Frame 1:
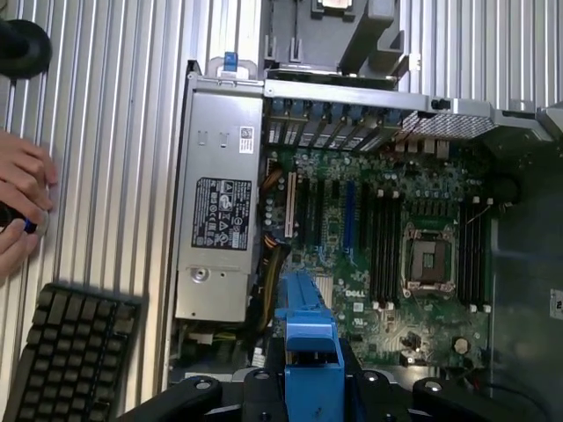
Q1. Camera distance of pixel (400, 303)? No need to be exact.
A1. Around 46 cm.

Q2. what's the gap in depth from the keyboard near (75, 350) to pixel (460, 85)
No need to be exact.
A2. Around 10 cm.

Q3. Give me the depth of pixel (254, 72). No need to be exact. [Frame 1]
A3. Around 36 cm.

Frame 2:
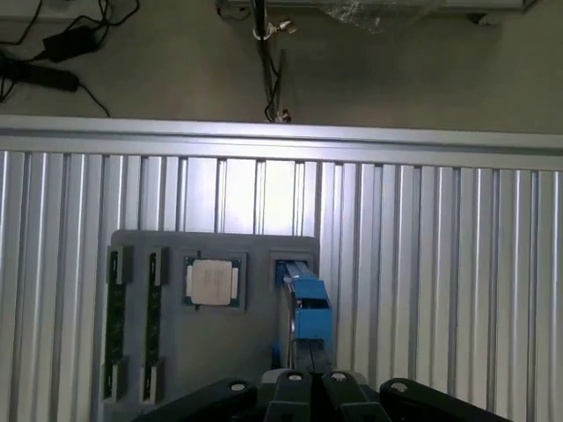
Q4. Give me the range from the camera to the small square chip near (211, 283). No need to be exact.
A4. Around 32 cm.

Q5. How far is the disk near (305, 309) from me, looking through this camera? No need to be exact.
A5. Around 19 cm.

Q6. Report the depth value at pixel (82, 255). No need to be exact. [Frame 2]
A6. Around 35 cm.

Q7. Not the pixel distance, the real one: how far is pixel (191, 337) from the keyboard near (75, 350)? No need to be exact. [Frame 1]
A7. Around 17 cm.

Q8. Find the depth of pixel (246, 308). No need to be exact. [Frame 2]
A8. Around 34 cm.

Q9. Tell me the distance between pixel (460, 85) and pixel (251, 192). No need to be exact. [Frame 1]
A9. Around 40 cm.

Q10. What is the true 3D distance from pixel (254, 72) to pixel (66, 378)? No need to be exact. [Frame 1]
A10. Around 43 cm.

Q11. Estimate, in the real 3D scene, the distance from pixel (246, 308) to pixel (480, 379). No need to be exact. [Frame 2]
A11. Around 24 cm.

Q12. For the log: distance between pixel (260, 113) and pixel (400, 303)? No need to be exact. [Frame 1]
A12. Around 31 cm.

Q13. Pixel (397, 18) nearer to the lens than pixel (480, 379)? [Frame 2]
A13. No.

